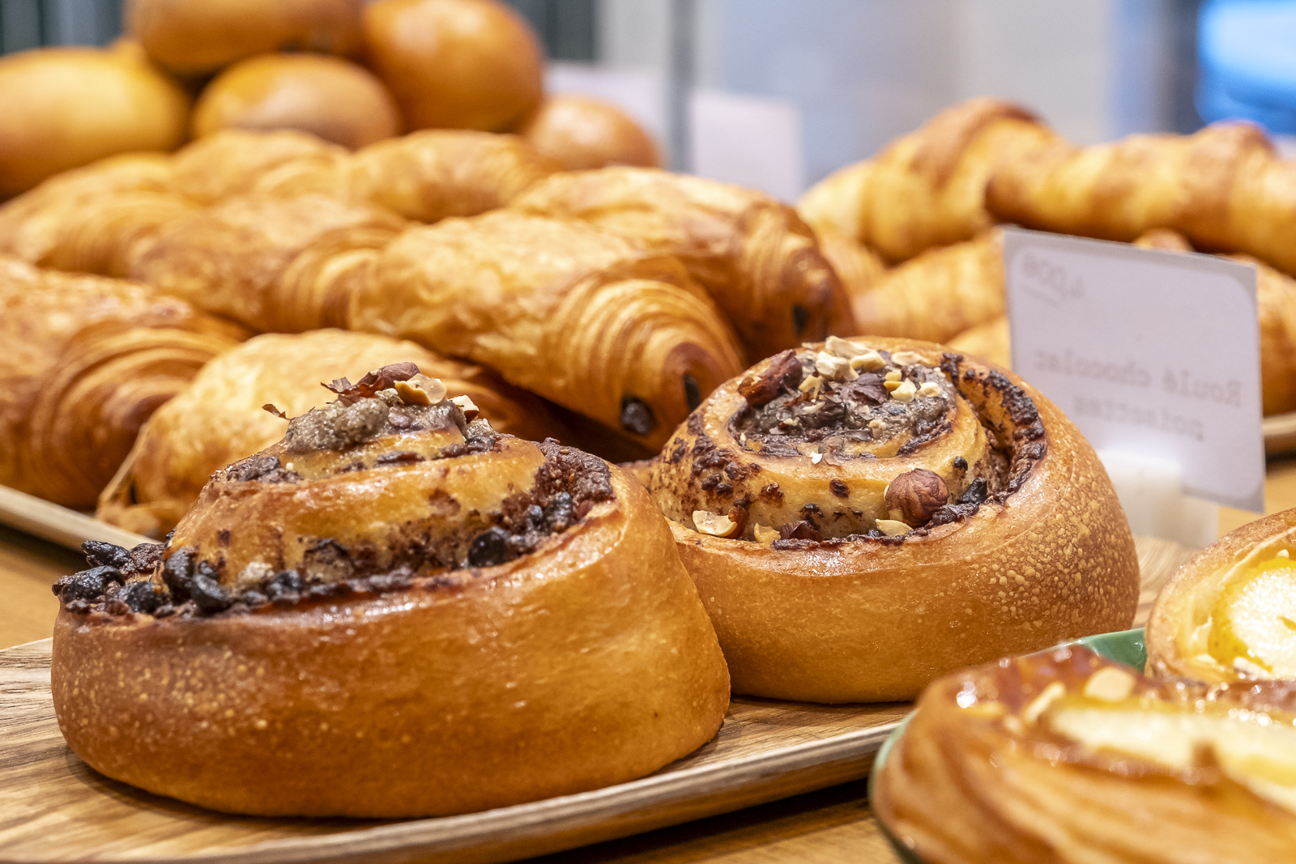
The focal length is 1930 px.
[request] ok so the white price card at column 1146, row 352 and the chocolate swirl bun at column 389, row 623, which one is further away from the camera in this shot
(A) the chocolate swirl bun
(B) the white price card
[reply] (B)
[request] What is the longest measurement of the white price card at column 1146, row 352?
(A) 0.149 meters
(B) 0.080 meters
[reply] (B)
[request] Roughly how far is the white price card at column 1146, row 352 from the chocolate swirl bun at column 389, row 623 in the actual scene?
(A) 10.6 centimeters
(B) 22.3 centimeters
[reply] (B)
